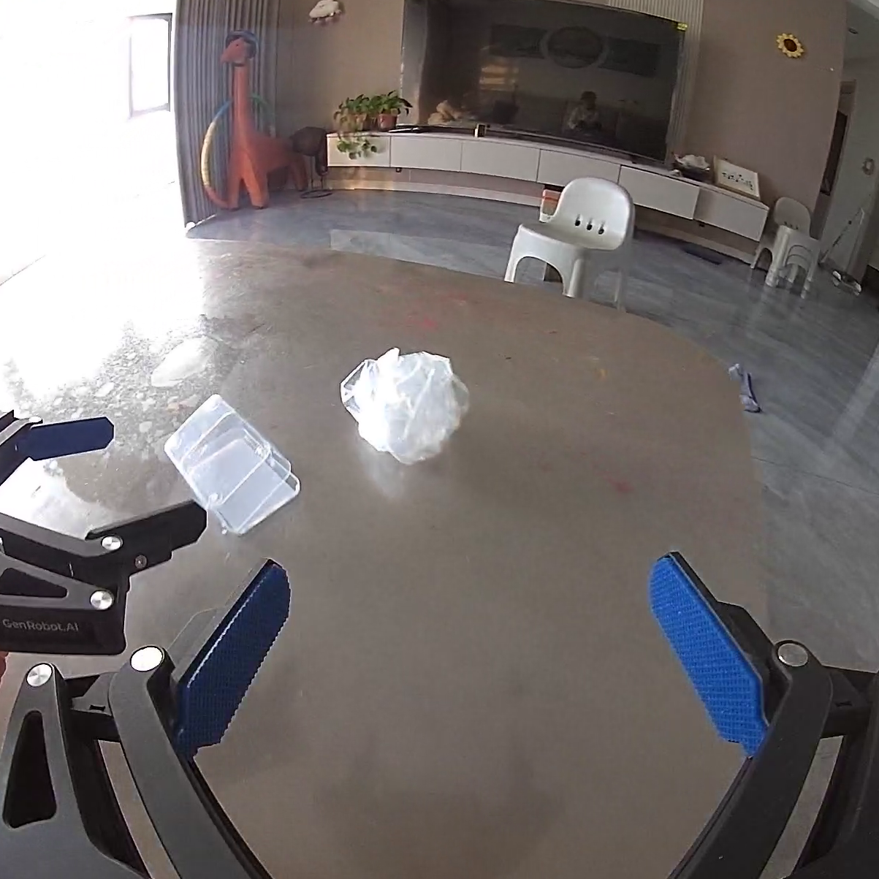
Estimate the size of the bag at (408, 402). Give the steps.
Real size ≈ 7.5 cm
Opposite edges: (379, 356), (439, 451)
Size in the image = √((439 - 379)² + (451 - 356)²) = 112 px
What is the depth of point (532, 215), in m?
2.285
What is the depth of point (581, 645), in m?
0.204
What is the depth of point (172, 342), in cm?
38.5
